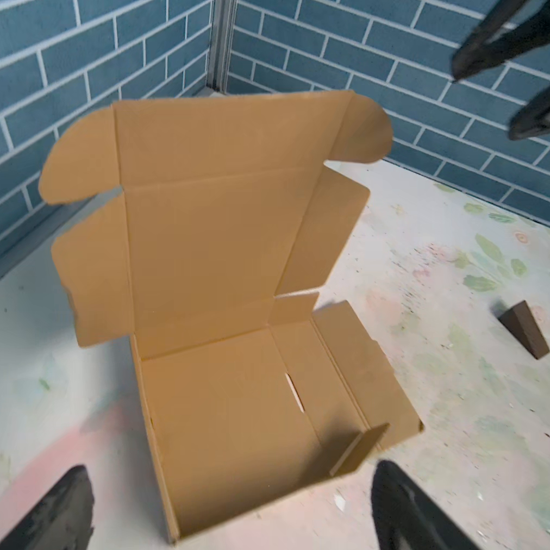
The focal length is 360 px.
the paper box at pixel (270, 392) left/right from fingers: 0.039m right
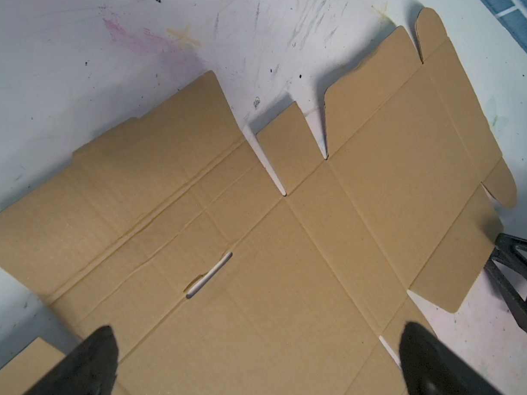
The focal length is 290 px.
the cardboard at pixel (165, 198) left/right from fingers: 0.059m left
